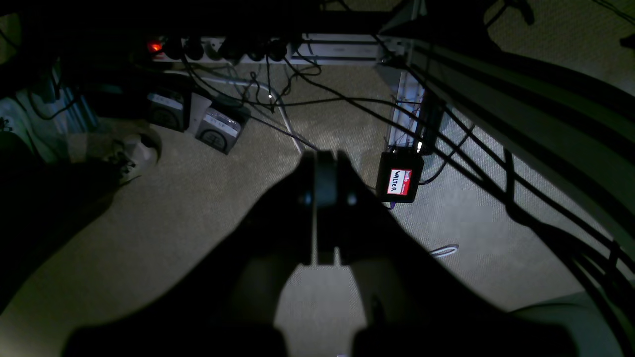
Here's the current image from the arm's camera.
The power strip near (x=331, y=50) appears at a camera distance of 53 cm.
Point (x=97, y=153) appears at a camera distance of 77 cm.
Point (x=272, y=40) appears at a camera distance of 51 cm.
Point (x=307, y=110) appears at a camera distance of 72 cm.
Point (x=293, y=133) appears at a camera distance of 76 cm.
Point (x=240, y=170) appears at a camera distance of 81 cm.
